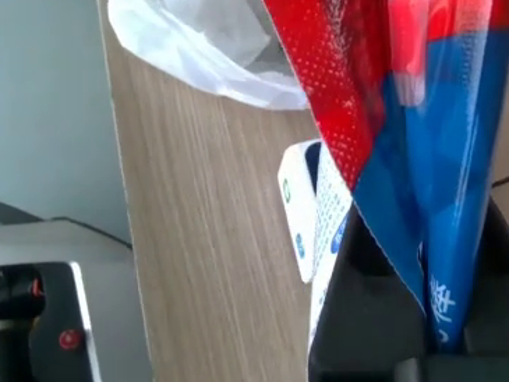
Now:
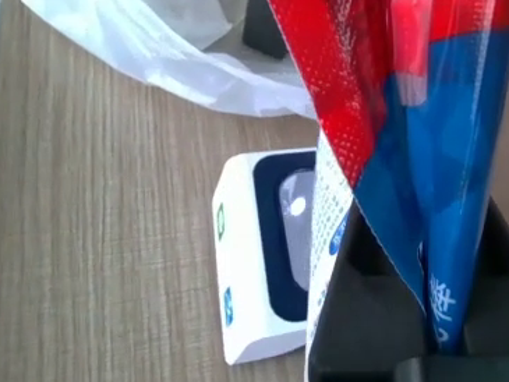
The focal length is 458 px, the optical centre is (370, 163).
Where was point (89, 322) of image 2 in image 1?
[214, 264]
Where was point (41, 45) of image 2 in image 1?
[139, 75]
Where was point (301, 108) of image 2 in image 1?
hidden
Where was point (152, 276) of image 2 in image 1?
[247, 232]
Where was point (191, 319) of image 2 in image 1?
[276, 258]
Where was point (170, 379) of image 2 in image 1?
[270, 295]
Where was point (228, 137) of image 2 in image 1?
[281, 129]
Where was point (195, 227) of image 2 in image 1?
[269, 196]
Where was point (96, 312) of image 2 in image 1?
[217, 258]
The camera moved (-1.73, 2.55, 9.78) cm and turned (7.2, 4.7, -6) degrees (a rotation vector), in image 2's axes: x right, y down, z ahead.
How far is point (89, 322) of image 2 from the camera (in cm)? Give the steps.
In image 1: (214, 264)
Lens distortion: small
Corrected for the turn = (214, 264) rotated by (-7.2, -4.7, 6) degrees = (151, 311)
Disparity in x = 151 − 89 = 62 px
Pixels from centre = 151 − 370 = -219 px
Depth = (focal length × move right − pixels from centre × move ahead) / disparity = (458 × (-1.73) − (-219) × 9.78) / 62 = (-792.34 − (-2141.82)) / 62 = 1349.48 / 62 = 21.8 cm
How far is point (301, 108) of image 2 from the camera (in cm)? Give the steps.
In image 1: hidden, so can't triangulate
Depth ≈ 29.0 cm
